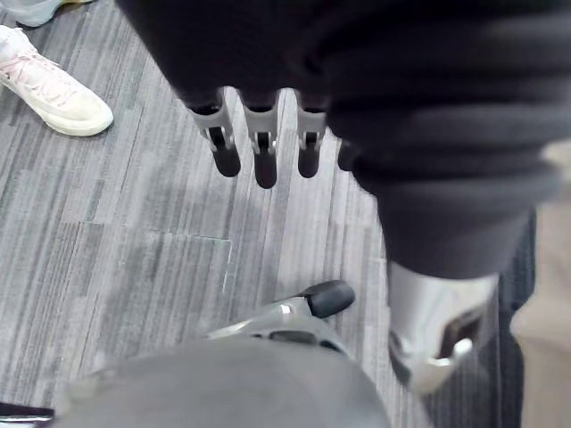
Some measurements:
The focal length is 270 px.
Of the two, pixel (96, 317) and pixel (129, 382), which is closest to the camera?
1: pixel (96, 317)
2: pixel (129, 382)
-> 2
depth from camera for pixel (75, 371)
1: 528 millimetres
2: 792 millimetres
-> 1
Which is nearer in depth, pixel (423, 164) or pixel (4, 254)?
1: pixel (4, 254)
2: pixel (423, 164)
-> 2
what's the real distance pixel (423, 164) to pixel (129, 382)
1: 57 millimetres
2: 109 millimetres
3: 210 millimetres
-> 3
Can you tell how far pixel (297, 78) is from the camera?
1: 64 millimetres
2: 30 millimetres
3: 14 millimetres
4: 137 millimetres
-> 1
